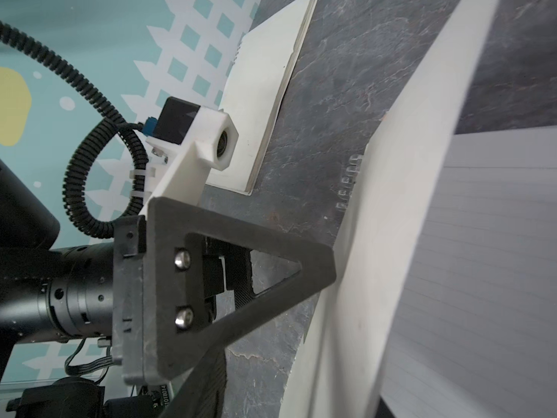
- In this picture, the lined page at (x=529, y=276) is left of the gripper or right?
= right
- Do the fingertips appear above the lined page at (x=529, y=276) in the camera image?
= no
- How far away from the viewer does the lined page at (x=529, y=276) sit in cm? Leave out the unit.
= 12.1
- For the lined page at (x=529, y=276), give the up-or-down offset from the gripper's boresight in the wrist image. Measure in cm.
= up: 1.2
